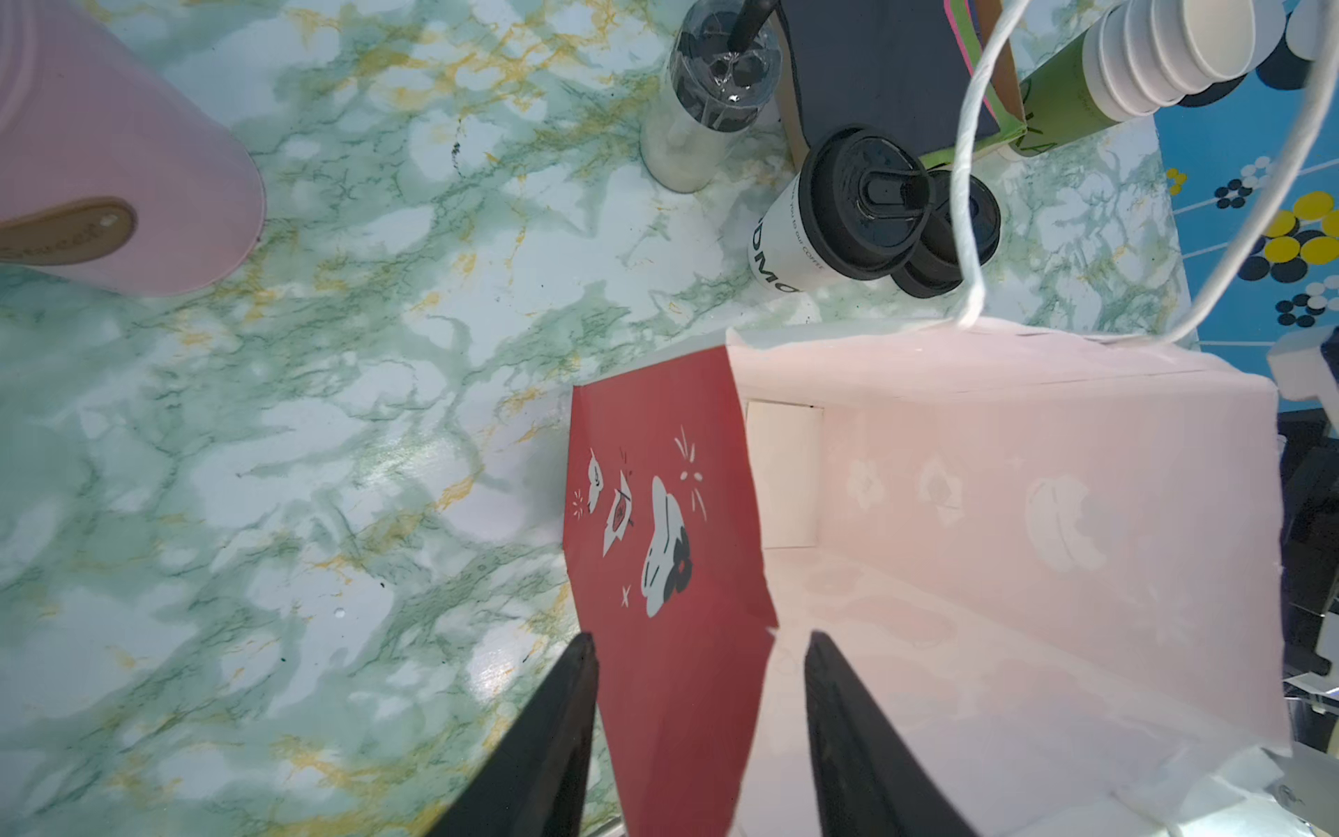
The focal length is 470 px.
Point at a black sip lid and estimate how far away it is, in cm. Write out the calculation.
Position in the image: (867, 193)
Opposite edges: (805, 161), (915, 243)
Size in the image = sqrt((915 - 805)^2 + (243 - 161)^2) = 137 px
True size ≈ 8.1 cm
Distance = focal length * true size / size in the image = 470 * 8.1 / 137 = 27.8 cm
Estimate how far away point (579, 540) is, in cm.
21.9
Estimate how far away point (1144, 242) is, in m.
0.56
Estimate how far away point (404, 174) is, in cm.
30.4
